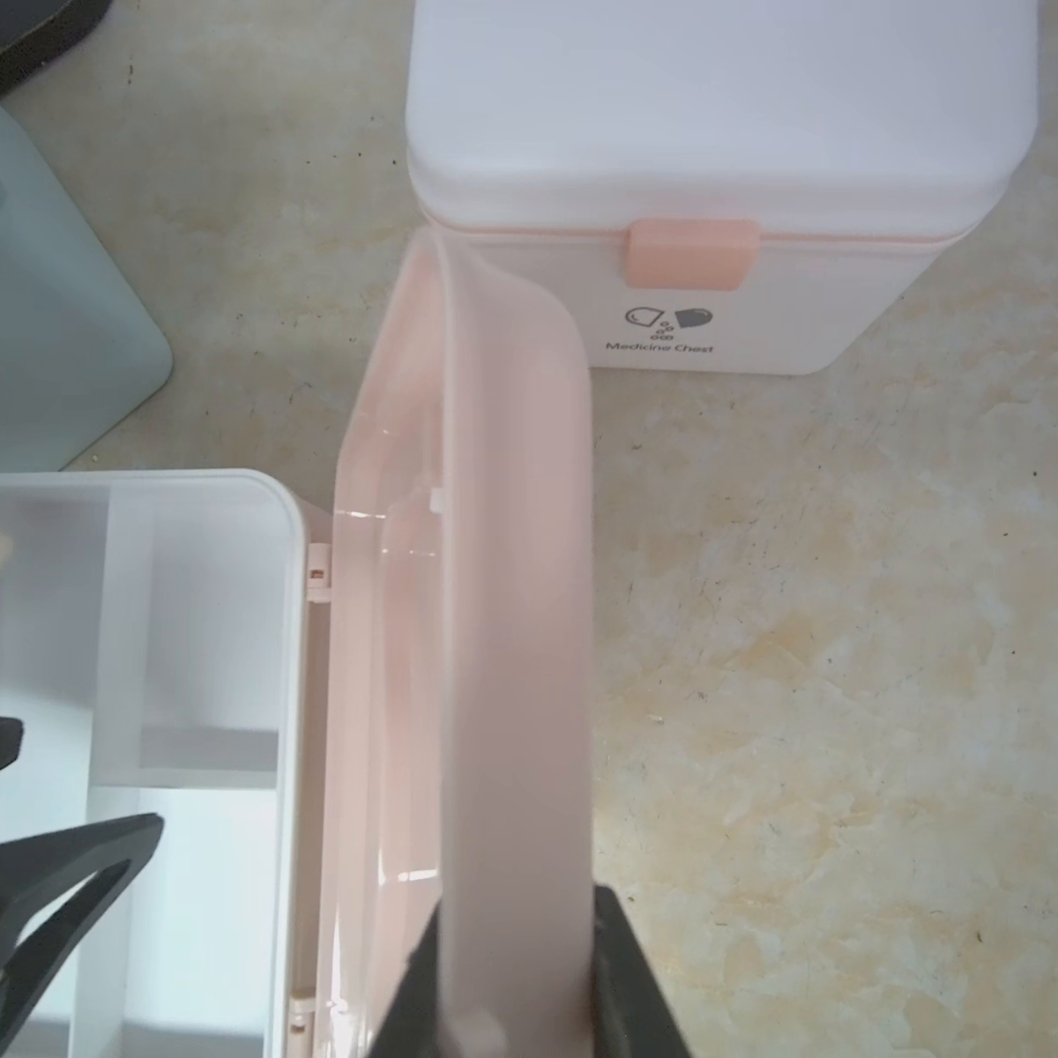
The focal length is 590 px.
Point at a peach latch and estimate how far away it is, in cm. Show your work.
Position in the image: (694, 251)
Edge pixels: (624, 255), (756, 255)
Size in the image = 756 − 624 = 132 px
Physical size ≈ 4.6 cm
Depth = focal length × physical size ÷ size in the image = 590 × 4.6 ÷ 132 = 20.6 cm
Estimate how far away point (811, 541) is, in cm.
32.7
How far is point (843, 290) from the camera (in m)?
0.242
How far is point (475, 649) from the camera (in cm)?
7.5
